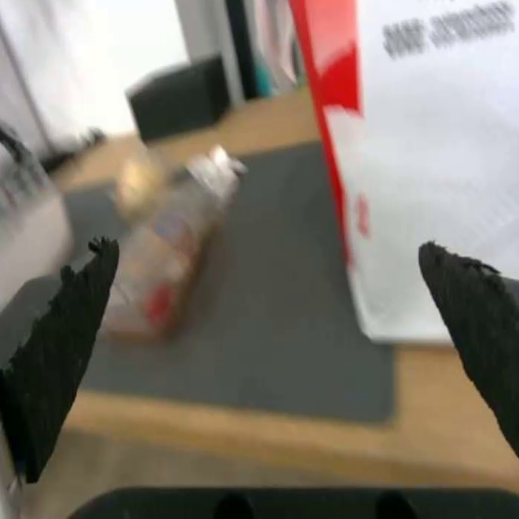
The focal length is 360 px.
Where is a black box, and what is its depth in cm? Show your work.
Location: (179, 99)
Endpoints: (133, 113), (227, 86)
Span in the image = sqrt((227 - 133)^2 + (113 - 86)^2) = 98 px
True span ≈ 22.2 cm
Distance from the camera = focal length * true span / span in the image = 360 * 22.2 / 98 = 81.6 cm
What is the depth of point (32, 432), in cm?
7.6
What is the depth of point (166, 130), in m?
0.837
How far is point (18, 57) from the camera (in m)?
1.042
